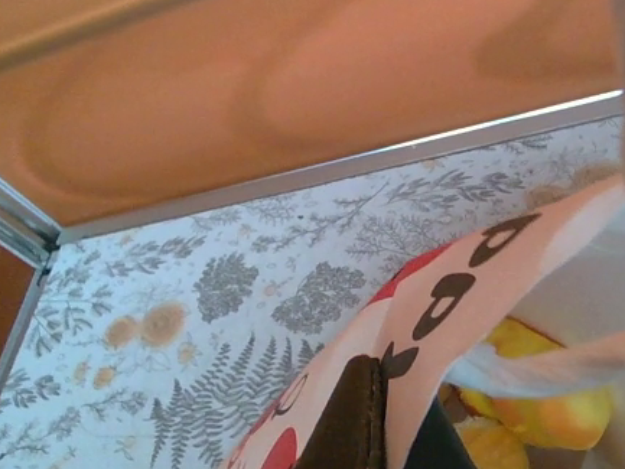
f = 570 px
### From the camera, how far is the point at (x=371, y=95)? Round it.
47 cm

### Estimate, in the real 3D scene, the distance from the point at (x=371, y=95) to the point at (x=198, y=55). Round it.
14 cm

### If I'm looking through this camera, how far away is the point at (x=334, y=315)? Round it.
41 cm

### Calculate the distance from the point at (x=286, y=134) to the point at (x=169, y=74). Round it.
11 cm

